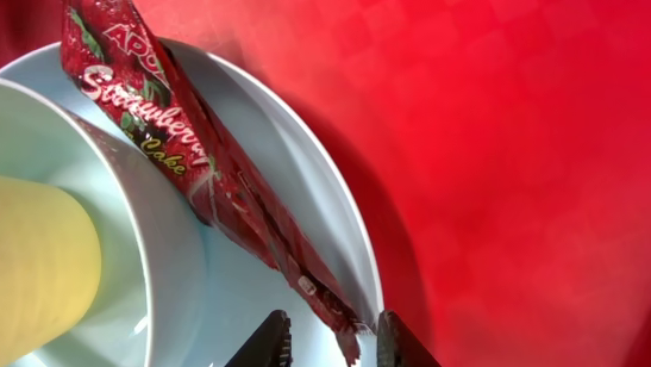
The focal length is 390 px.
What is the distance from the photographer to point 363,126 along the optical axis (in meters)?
0.131

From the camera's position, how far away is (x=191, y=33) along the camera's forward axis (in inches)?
5.67

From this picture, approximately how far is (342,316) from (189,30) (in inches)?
4.52

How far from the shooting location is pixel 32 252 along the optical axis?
11.2cm

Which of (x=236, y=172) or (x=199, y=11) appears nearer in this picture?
(x=236, y=172)

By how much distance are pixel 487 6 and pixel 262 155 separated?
87 millimetres

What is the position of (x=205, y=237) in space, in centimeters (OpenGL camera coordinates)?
(-4.2, -1.9, -13.4)

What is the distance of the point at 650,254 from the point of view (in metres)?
0.112

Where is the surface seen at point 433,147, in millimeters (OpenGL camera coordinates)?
(36, 12, -126)

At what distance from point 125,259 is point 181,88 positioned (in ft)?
0.228

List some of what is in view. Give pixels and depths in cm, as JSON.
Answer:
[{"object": "light blue plate", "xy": [312, 178], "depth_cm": 12.0}, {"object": "red shiny wrapper", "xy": [213, 169], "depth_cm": 10.9}, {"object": "small blue bowl", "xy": [151, 248], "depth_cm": 9.1}, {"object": "yellow cup", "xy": [16, 271], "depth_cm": 10.5}]

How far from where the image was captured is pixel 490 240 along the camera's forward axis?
122 millimetres

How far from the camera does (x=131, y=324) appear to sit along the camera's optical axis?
0.141 m

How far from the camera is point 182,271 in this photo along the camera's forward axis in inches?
4.33

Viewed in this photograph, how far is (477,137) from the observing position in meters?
0.123

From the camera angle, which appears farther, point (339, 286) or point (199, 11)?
point (199, 11)

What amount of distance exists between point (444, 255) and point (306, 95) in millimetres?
71
